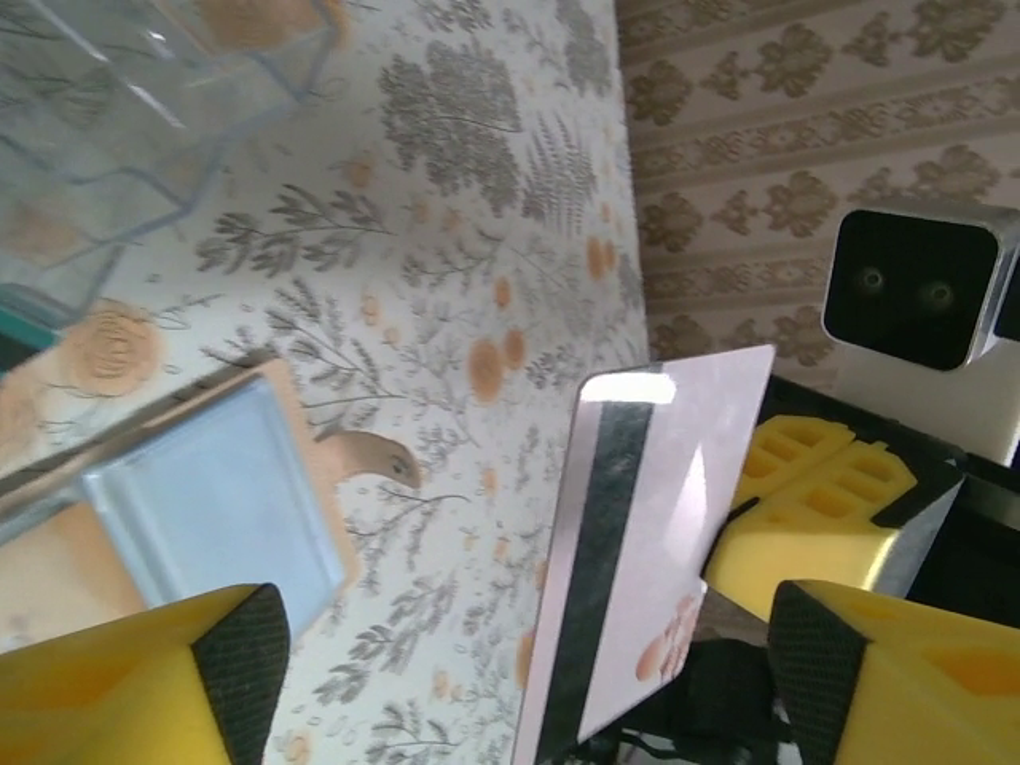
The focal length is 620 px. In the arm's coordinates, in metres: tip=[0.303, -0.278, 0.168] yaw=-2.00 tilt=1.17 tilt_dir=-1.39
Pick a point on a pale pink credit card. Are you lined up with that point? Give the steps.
Pale pink credit card: at (654, 528)
Where the gripper would land, going straight down: (40, 549)
Gap right in the image ≈ 0.028 m
Gap up in the image ≈ 0.009 m
Image right, in the arm's axes = (cos(yaw), sin(yaw)) = (cos(-2.00), sin(-2.00)) = (-0.416, -0.909)
Image up, in the arm's axes = (-sin(yaw), cos(yaw)) = (0.909, -0.416)
Move = gap right * image right + gap up * image up = 0.028 * (-0.416, -0.909) + 0.009 * (0.909, -0.416) = (-0.003, -0.029) m
New position = tip + move = (0.303, -0.278) + (-0.003, -0.029) = (0.300, -0.307) m
Length of the move = sqrt((-0.003)^2 + (-0.029)^2) = 0.029 m
Lined up (within 0.02 m)? 0.029 >= 0.02, so no
